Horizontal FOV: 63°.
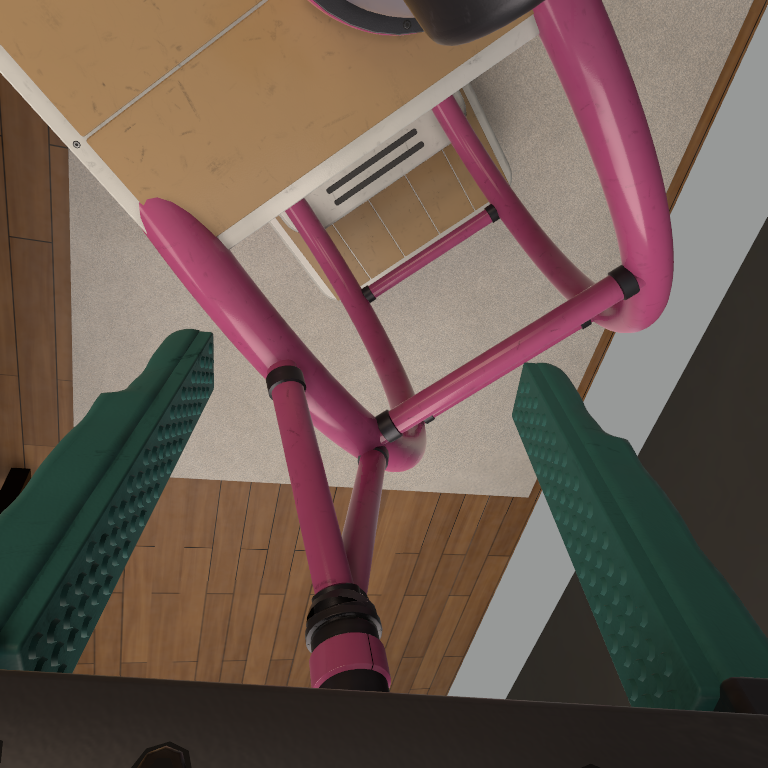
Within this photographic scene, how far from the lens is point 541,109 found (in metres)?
1.49

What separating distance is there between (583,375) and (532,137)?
2.476 feet

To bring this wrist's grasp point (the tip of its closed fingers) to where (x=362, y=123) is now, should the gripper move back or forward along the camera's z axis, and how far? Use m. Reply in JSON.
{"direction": "forward", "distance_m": 0.314}

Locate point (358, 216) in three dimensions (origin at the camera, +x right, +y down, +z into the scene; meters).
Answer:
(-0.055, -0.360, 1.350)

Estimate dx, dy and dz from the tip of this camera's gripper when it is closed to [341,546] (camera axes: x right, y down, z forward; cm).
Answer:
(-2.6, 11.8, 27.9)

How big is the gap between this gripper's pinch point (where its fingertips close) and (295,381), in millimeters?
371

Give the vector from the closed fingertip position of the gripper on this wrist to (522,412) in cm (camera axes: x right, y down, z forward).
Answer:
(4.0, 1.0, -0.5)

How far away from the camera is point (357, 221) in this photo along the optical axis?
53.35 inches

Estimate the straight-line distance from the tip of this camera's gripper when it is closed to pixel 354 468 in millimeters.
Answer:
1829

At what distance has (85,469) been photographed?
0.335ft

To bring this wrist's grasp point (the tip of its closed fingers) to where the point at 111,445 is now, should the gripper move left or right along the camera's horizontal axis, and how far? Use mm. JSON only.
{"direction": "left", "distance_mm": 43}

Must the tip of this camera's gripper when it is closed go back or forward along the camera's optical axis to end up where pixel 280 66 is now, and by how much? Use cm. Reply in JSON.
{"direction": "forward", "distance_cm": 28.3}

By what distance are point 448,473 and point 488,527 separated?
13.19 inches

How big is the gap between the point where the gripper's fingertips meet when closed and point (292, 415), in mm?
349

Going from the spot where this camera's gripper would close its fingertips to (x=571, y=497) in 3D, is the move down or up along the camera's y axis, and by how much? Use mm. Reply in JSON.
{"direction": "down", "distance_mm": 25}

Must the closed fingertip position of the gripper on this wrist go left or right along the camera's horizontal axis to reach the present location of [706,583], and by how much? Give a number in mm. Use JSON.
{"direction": "right", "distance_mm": 53}

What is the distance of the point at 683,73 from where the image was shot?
1.50 metres

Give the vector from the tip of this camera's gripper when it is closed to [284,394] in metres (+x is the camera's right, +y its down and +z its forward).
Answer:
(-0.078, 0.011, 0.354)

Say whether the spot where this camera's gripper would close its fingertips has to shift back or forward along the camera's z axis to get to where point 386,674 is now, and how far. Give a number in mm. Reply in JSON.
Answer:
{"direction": "forward", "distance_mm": 213}
